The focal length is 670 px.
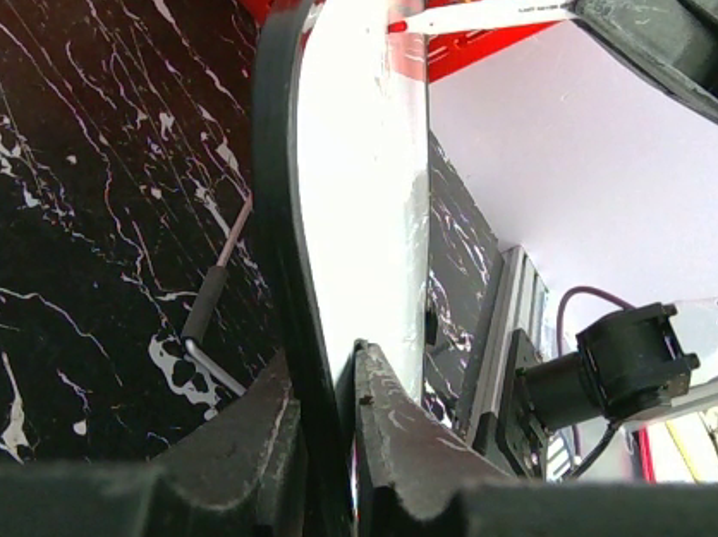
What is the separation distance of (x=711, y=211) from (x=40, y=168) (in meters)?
0.799

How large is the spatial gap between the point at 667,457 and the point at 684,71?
3.076 ft

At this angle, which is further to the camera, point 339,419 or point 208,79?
point 208,79

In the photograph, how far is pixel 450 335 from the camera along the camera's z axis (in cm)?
58.6

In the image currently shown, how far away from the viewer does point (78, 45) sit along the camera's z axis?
1.110 ft

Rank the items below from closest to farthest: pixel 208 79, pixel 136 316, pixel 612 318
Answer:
pixel 136 316
pixel 208 79
pixel 612 318

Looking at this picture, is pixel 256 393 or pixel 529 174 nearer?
pixel 256 393

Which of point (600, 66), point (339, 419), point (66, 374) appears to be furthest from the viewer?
point (600, 66)

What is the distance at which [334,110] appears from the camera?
121 millimetres

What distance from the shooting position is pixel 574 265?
0.922 m

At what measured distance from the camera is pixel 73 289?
0.270 metres

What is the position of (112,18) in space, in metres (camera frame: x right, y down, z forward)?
(-0.140, -0.142, 0.374)

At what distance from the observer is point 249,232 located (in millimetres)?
396

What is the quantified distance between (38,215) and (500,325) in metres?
0.510

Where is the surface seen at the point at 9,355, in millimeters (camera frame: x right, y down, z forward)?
(-126, 31, 235)

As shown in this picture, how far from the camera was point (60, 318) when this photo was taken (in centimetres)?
25.9

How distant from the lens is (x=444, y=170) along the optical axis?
2.571 ft

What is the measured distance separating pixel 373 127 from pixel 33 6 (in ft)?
0.801

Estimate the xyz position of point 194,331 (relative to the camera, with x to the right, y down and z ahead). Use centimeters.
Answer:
(-7.9, 3.0, 31.8)

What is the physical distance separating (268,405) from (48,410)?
0.551ft

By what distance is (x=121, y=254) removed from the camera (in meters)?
0.302

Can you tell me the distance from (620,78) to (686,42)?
551mm

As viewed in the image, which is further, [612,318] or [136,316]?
[612,318]
